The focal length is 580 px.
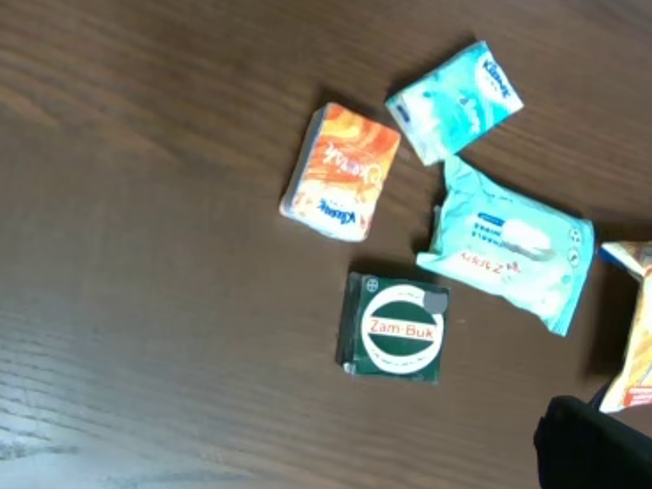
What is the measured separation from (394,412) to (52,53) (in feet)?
1.039

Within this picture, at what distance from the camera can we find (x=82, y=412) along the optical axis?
32.9 cm

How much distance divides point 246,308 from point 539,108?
25.8 centimetres

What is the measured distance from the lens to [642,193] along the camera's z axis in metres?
0.466

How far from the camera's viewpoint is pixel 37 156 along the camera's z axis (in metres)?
0.319

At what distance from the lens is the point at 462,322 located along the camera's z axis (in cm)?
41.3

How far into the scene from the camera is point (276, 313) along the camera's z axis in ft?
1.210

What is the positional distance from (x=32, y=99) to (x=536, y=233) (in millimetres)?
327

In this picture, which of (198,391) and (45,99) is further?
(198,391)

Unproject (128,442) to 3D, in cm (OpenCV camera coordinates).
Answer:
(-12.0, 12.0, 33.8)

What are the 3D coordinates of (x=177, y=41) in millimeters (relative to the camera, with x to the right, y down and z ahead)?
(-93, -127, 346)

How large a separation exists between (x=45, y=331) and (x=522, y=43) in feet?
1.245

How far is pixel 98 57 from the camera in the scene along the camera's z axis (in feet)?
1.082

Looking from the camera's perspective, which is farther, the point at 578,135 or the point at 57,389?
the point at 578,135

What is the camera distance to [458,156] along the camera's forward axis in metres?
0.412

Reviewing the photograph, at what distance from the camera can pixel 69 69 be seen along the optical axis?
0.325 meters

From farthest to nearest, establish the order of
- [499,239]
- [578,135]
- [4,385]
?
[578,135] → [499,239] → [4,385]

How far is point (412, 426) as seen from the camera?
15.80 inches

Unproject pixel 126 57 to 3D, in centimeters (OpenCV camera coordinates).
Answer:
(-12.2, -11.5, 33.6)

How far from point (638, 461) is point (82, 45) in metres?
0.345

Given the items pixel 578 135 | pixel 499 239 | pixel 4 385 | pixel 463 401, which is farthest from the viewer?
pixel 578 135

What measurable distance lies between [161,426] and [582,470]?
0.995ft
